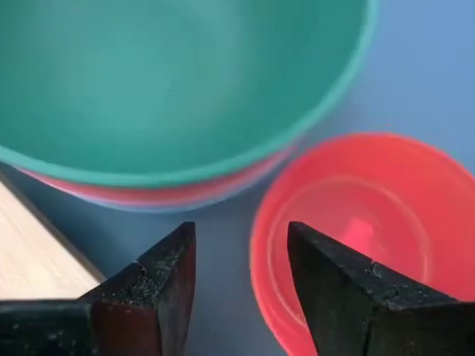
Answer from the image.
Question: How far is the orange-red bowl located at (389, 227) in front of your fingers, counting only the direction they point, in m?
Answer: 0.061 m

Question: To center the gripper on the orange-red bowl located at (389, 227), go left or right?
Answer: right

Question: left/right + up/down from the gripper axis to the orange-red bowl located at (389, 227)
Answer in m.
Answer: 0.087 m right; 0.029 m down

